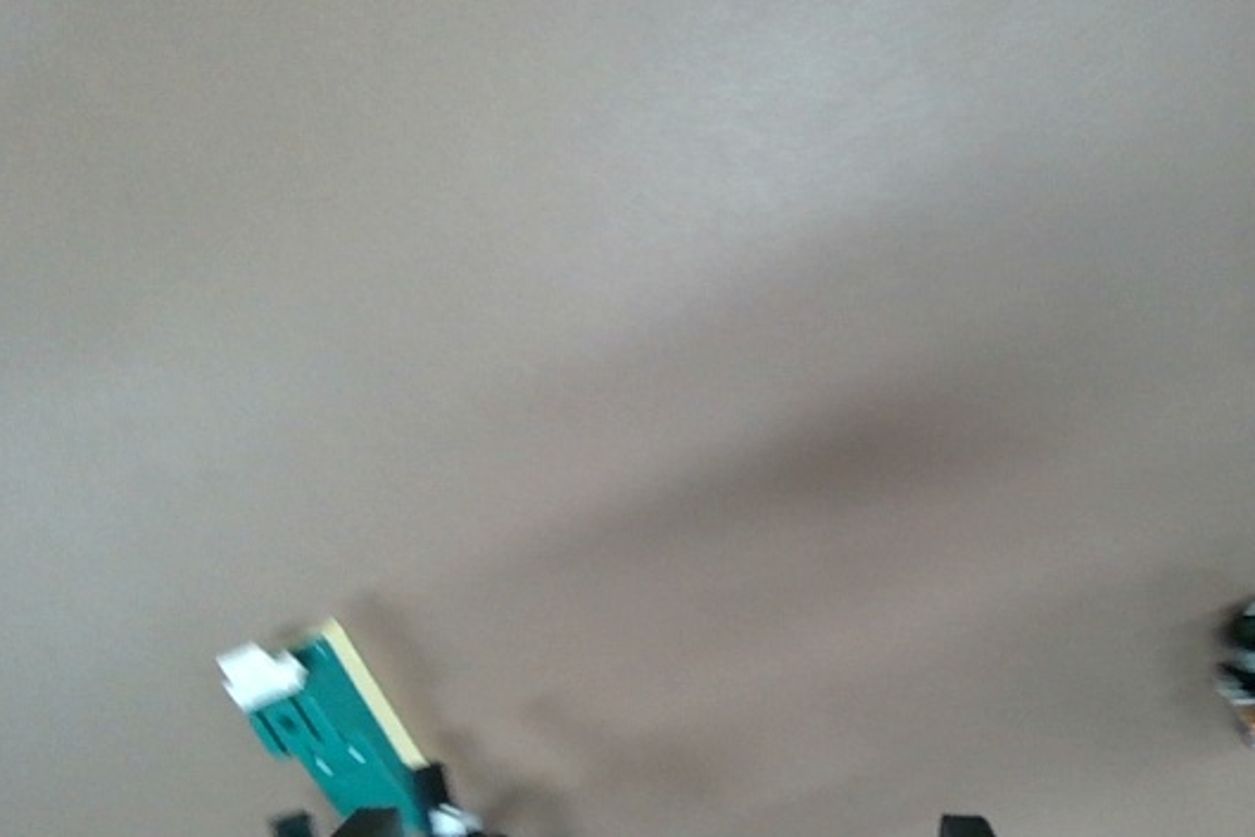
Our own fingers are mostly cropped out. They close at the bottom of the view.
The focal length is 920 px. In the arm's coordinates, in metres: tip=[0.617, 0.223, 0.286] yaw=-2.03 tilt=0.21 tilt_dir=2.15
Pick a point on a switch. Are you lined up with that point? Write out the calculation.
Switch: at (324, 716)
Going straight down, the gripper lands at: (776, 448)
Gap right in the image ~ -0.224 m
Gap up in the image ~ -0.131 m
Image right, in the arm's axes = (cos(yaw), sin(yaw)) = (cos(-2.03), sin(-2.03)) = (-0.443, -0.896)
Image up, in the arm's axes = (-sin(yaw), cos(yaw)) = (0.896, -0.443)
Move = gap right * image right + gap up * image up = -0.224 * (-0.443, -0.896) + (-0.131) * (0.896, -0.443) = (-0.018, 0.259) m
New position = tip + move = (0.617, 0.223) + (-0.018, 0.259) = (0.599, 0.482) m
Distance to move = sqrt((-0.018)**2 + 0.259**2) = 0.260 m
Lined up (within 0.02 m)? 0.260 >= 0.02, so no
